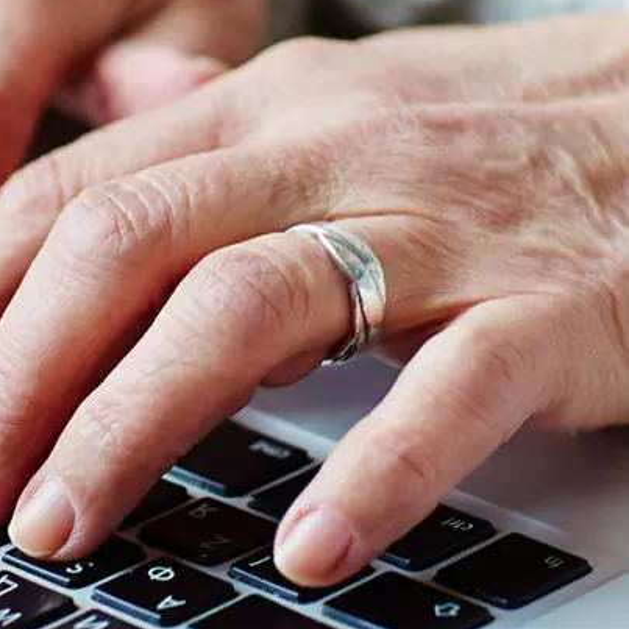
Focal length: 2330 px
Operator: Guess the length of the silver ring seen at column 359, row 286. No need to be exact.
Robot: 19 mm, roughly.
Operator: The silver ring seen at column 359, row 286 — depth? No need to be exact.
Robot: About 349 mm from the camera.
